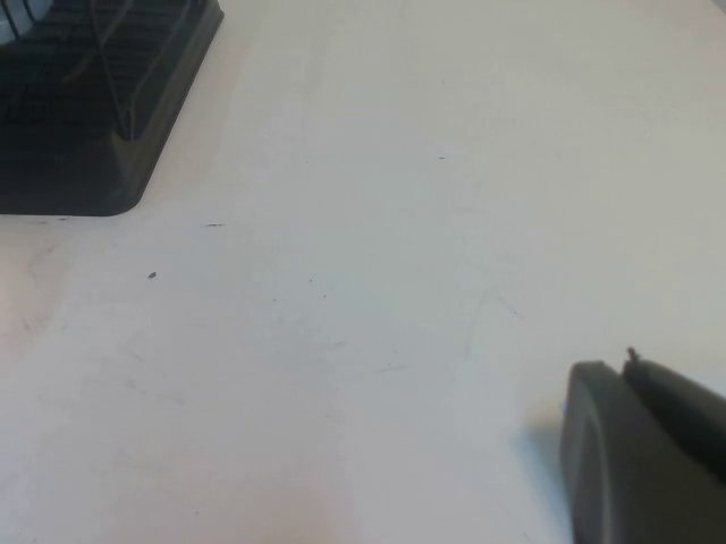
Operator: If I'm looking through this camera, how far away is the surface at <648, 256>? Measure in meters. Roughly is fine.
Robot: 0.35 m
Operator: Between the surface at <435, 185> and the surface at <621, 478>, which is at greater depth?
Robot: the surface at <435, 185>
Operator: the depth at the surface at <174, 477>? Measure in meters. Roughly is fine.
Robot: 0.25 m
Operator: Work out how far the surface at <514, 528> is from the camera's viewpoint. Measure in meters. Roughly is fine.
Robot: 0.24 m
